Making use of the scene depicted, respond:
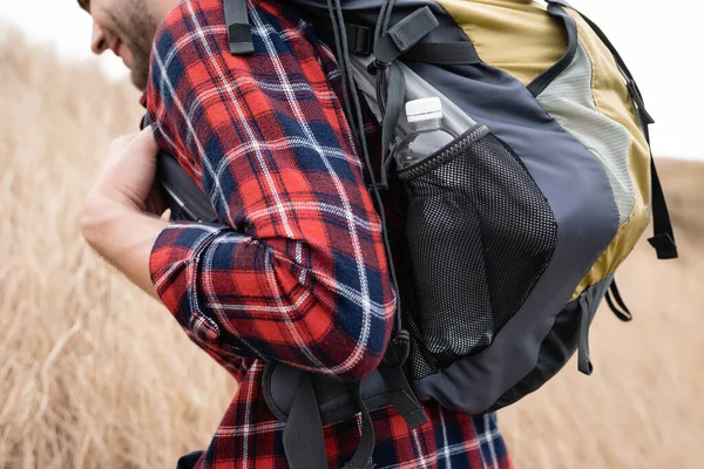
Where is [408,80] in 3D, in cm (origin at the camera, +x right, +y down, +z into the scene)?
(7, -19, 89)

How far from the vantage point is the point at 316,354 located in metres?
0.80

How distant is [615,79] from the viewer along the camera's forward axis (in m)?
1.02

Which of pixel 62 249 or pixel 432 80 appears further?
pixel 62 249

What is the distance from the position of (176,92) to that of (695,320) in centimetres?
345

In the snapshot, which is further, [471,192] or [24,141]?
[24,141]

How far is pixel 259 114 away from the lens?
0.84 metres

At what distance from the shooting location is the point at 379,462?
3.30 feet

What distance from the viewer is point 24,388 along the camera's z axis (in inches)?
79.3

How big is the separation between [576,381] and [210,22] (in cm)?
273

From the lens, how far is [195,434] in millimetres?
2311

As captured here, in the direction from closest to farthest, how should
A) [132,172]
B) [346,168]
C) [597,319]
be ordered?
[346,168] → [132,172] → [597,319]

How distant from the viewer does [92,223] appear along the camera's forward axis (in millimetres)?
1008

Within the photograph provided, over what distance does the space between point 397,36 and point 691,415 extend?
9.29 feet

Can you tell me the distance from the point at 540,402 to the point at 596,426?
24 centimetres

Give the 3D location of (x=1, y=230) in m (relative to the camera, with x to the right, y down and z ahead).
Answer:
(-1.19, -0.01, 2.45)

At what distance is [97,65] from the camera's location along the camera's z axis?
3.94m

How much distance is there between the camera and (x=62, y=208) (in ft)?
8.75

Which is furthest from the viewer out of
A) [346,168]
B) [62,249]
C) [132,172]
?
[62,249]

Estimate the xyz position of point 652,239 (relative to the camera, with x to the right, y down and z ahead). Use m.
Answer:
(0.50, 0.01, 1.19)

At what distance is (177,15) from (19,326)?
5.22 ft

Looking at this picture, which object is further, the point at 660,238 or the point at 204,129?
the point at 660,238

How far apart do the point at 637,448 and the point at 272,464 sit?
7.76 feet
